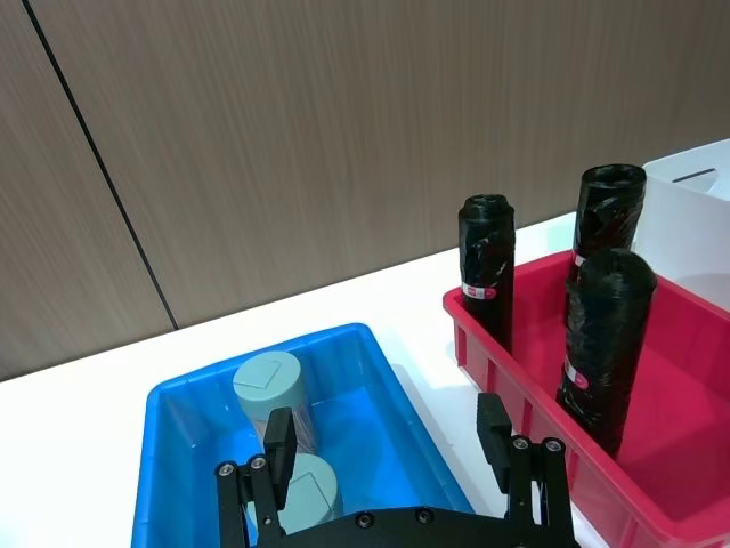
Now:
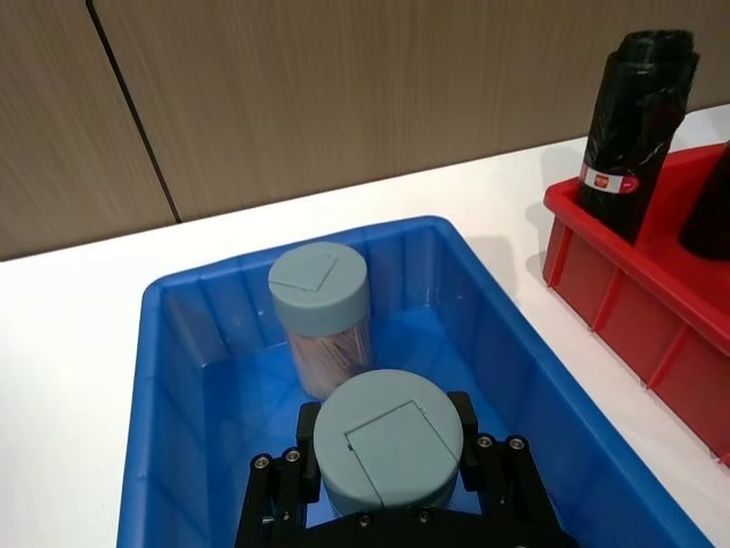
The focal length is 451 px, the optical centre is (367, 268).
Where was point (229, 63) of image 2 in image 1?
[212, 210]
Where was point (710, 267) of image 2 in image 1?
hidden
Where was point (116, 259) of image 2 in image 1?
[126, 364]
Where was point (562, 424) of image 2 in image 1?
[426, 470]
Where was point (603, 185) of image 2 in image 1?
[473, 294]
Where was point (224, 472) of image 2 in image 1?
[205, 526]
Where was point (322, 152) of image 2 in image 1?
[288, 266]
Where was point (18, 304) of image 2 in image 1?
[49, 406]
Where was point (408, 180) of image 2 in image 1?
[361, 282]
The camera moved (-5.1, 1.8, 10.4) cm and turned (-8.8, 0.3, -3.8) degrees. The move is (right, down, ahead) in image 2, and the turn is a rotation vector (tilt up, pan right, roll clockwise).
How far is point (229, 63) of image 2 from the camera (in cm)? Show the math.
Same point in image 1: (212, 210)
Lens distortion: small
Without the rotation = (212, 210) rotated by (8.8, -0.3, 3.8) degrees = (211, 127)
Shift in y = 127 − 63 = 64 px
Pixels from centre = 127 − 268 = -141 px
Depth = (focal length × move down − pixels from centre × move ahead) / shift = (451 × 1.8 − (-141) × 10.4) / 64 = (811.8 − (-1466.4)) / 64 = 2278.2 / 64 = 35.6 cm
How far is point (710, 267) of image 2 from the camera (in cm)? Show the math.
Same point in image 1: hidden, so can't triangulate
Estimated depth ≈ 32.1 cm
